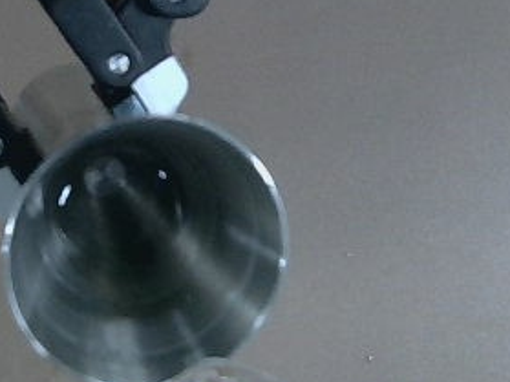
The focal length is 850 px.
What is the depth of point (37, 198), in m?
0.138
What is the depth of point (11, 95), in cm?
38.6
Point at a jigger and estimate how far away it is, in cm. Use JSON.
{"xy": [145, 236], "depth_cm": 17.2}
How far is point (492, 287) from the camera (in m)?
0.414
